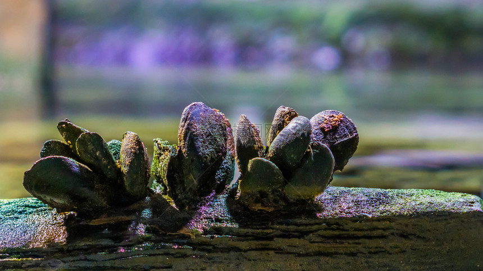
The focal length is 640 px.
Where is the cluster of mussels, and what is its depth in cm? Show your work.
Location: (196, 163)
Opposite edges: (23, 179), (356, 147)
Apparent size = √((356 - 23)² + (179 - 147)²) = 335 px
True size ≈ 20.0 cm
Distance from the camera = focal length · true size / apparent size = 640 · 20.0 / 335 = 38.2 cm
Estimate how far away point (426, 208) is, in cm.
39.1
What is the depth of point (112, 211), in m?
0.39
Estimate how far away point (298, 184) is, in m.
0.38
